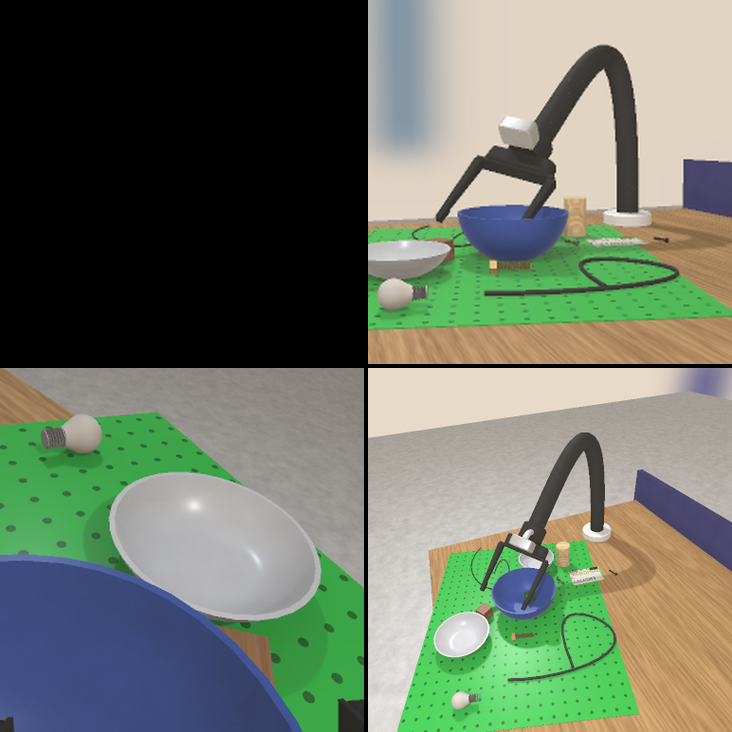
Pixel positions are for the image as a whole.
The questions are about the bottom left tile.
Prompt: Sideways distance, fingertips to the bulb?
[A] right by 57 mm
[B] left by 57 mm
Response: B

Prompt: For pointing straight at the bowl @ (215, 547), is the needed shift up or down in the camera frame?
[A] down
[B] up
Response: B

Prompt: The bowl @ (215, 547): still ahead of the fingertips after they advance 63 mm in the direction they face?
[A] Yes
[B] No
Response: A

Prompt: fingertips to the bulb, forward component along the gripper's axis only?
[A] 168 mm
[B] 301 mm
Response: A

